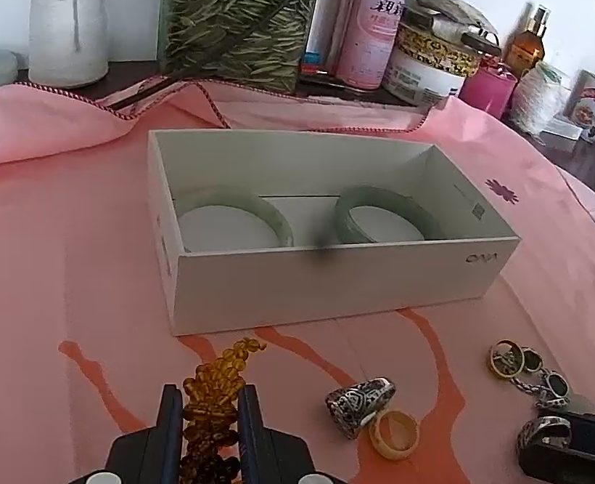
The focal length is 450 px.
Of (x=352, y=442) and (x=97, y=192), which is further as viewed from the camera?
(x=97, y=192)

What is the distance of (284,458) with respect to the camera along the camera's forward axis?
0.286 ft

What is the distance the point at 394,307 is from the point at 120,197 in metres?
0.161

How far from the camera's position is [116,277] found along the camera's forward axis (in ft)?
0.634

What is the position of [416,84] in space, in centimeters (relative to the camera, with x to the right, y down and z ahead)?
(13.8, -17.6, 47.0)

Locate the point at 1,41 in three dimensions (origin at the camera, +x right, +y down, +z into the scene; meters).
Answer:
(-0.274, -0.207, 0.334)

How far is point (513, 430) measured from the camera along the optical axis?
18.7cm

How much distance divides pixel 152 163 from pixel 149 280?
2.30 inches

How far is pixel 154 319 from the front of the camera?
0.182 metres

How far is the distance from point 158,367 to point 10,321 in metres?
0.069

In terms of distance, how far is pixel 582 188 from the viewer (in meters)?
0.422

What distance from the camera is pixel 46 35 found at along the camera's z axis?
302 mm

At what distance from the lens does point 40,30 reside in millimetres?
300

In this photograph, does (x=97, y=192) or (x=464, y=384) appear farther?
(x=97, y=192)

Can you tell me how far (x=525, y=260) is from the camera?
299 mm

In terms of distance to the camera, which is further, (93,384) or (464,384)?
(464,384)

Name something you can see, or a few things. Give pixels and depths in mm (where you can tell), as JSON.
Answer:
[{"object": "white box", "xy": [325, 287], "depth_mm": 190}, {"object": "amber bead string", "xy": [209, 425]}]

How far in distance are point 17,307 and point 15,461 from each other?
0.073m
